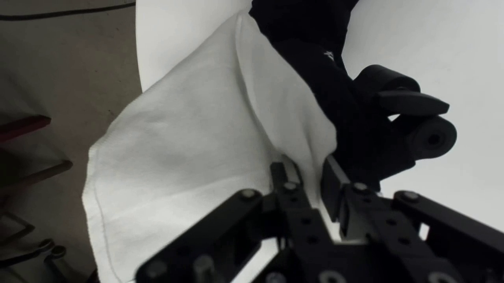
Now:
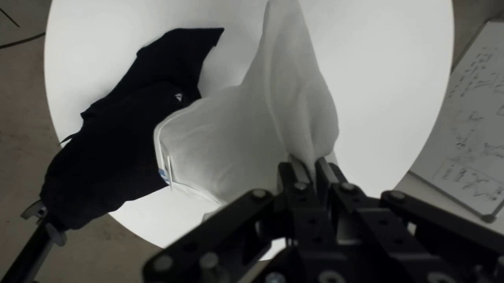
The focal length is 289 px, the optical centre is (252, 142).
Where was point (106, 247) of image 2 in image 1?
hidden
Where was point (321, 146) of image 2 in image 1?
moved
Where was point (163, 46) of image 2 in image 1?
out of view
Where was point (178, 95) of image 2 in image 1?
[329, 53]
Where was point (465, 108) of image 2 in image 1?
out of view
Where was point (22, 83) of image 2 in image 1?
[134, 66]
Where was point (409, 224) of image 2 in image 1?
on the gripper
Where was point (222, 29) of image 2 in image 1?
out of view
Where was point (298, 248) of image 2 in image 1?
on the gripper
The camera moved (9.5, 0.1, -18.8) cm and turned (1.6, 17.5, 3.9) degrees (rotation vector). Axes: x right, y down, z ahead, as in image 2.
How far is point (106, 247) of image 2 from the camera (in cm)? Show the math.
Same point in image 1: hidden, so can't triangulate
Estimated depth ≈ 167.8 cm
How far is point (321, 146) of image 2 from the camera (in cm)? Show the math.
Same point in image 1: it moved, so can't triangulate
Estimated depth ≈ 16.2 cm
